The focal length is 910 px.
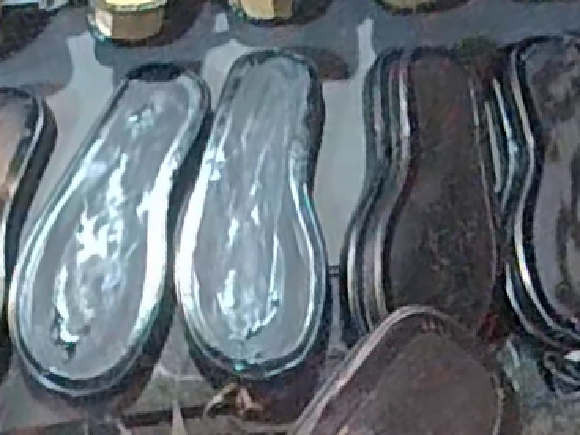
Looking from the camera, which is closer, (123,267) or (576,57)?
(123,267)

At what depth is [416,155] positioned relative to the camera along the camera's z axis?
65.9 cm

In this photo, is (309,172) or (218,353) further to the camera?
(309,172)

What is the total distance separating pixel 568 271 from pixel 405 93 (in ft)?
0.572

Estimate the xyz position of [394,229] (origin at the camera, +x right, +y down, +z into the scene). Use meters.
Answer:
(0.072, 0.008, 0.630)

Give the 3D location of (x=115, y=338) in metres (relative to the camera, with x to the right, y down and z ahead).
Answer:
(-0.114, 0.079, 0.592)

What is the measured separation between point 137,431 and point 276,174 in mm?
203

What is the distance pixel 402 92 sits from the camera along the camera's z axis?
0.689 m

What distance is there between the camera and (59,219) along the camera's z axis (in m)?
0.629

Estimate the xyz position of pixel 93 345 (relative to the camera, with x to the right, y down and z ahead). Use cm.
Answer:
(-12.8, 8.4, 58.9)

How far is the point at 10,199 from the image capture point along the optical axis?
0.640 m

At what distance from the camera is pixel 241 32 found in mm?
746

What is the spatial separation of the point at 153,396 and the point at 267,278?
0.109 m

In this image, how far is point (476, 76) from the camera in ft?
2.314

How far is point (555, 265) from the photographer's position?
63.9 cm

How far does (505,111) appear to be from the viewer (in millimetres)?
704

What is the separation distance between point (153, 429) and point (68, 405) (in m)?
0.059

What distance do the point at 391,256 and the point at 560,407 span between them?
0.512 feet

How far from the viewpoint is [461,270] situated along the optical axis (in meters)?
0.631

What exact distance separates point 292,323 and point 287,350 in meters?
0.019
